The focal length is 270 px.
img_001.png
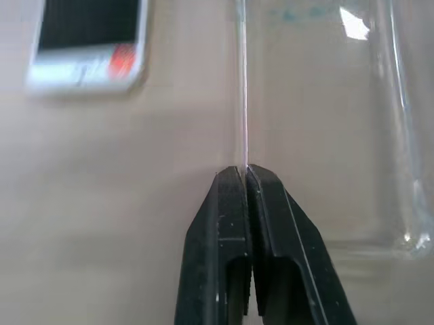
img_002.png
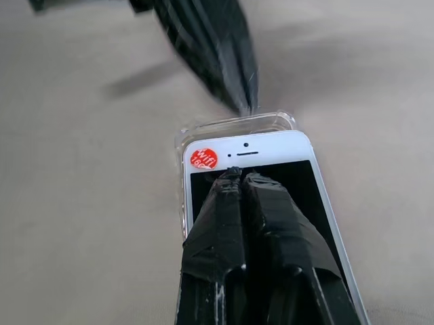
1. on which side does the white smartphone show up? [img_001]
left
